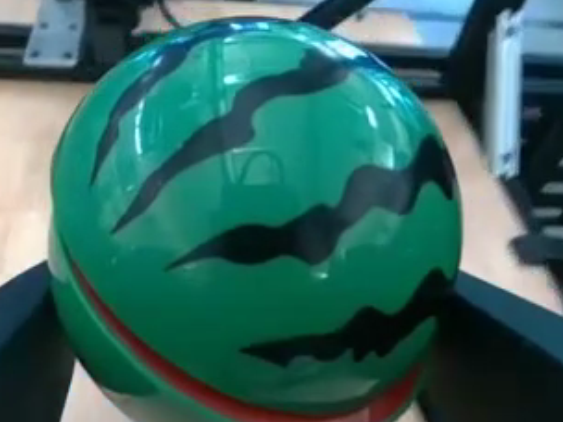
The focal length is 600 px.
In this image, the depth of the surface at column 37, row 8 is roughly 63.0 cm.
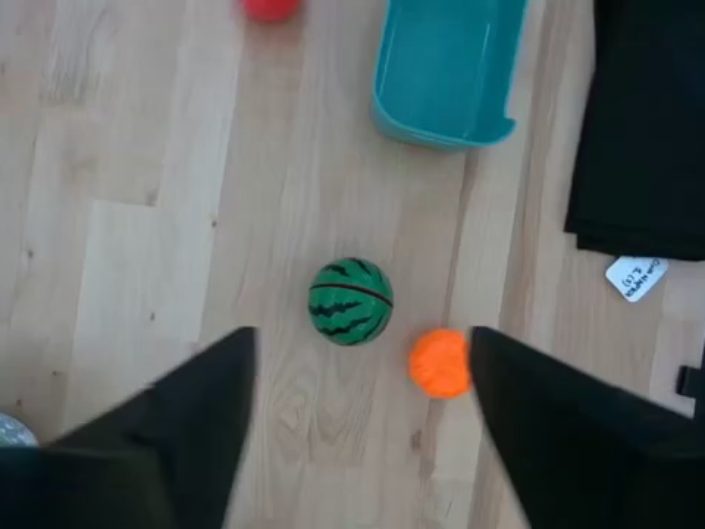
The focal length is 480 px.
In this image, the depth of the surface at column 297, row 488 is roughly 36.4 cm.
